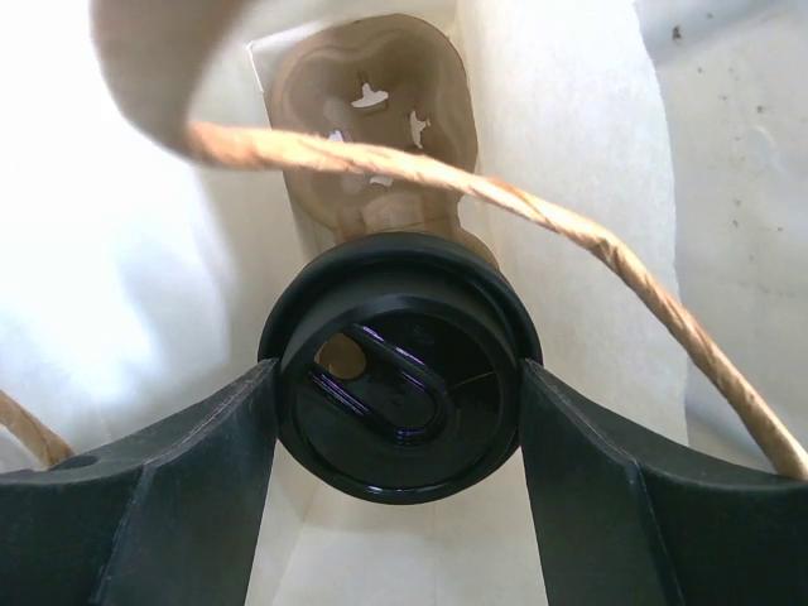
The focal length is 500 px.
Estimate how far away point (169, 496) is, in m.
0.07
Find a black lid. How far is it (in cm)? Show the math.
Position in the image: (402, 415)
Edges: (368, 236), (438, 498)
Apparent span = √((438 − 368)² + (498 − 236)²) = 271 px
Physical span ≈ 8.2 cm
Distance from the camera = focal length × physical span ÷ apparent span = 500 × 8.2 ÷ 271 = 15.1 cm
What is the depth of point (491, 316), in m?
0.14
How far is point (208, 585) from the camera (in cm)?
9.0
